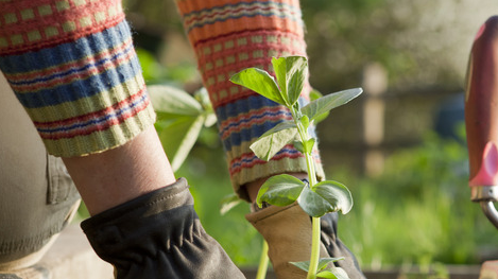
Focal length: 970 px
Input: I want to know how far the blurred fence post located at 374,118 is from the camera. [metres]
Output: It's about 3.94 m away.
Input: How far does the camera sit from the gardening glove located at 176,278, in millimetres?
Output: It's about 675 mm away.
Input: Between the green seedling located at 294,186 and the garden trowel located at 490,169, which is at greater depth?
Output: The garden trowel is more distant.
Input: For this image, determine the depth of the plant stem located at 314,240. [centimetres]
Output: 72 cm.
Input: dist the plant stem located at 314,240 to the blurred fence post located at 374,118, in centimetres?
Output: Estimated: 324 cm.
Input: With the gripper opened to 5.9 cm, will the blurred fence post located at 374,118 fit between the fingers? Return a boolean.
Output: False
